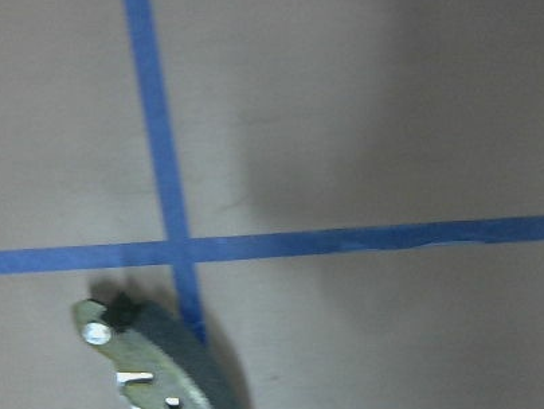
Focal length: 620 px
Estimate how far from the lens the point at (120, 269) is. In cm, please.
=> 24 centimetres.
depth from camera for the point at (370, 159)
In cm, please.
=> 23 centimetres.
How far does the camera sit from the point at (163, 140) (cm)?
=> 23 centimetres.
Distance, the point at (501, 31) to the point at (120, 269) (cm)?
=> 16 centimetres.
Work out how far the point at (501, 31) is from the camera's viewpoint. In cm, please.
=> 22 centimetres.
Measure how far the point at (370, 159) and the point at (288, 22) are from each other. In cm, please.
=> 6 centimetres.
